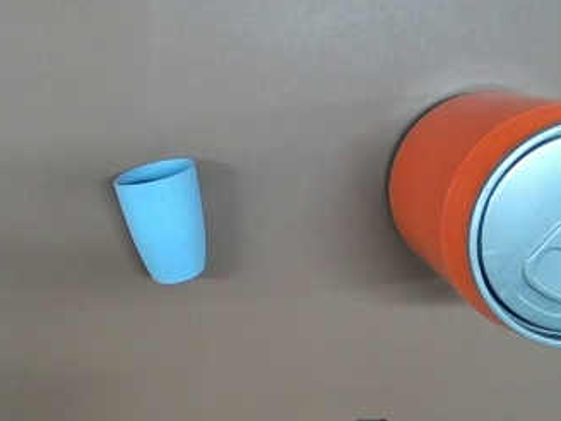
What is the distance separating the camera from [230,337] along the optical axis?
0.70m

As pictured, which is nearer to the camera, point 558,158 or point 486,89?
point 558,158

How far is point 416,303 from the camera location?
701 mm

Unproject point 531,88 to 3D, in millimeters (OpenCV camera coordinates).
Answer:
(237, -117, 656)

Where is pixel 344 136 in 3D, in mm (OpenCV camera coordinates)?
(61, -73, 656)

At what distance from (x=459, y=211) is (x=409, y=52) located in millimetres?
215

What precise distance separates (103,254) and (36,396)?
0.18 metres

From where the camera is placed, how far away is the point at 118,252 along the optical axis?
670mm

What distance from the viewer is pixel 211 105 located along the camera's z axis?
25.23 inches

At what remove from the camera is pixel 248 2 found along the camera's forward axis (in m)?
0.62

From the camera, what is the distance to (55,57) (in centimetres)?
62.0

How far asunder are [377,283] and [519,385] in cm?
19.0

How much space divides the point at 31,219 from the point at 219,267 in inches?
7.84

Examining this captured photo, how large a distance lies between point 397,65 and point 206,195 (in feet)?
0.73

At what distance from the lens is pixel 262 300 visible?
0.69 meters

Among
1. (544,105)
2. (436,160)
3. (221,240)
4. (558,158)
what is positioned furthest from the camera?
(221,240)

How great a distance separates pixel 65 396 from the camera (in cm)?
70.2

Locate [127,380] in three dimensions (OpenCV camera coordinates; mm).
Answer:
(-165, 183, 702)

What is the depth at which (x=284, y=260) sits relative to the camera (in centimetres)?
68.3

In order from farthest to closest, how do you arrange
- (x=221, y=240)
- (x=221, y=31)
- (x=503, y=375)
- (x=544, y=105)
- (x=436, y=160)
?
(x=503, y=375) → (x=221, y=240) → (x=221, y=31) → (x=436, y=160) → (x=544, y=105)

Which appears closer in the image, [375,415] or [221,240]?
[221,240]

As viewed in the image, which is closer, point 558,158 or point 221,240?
point 558,158

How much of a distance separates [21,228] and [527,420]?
1.868 feet
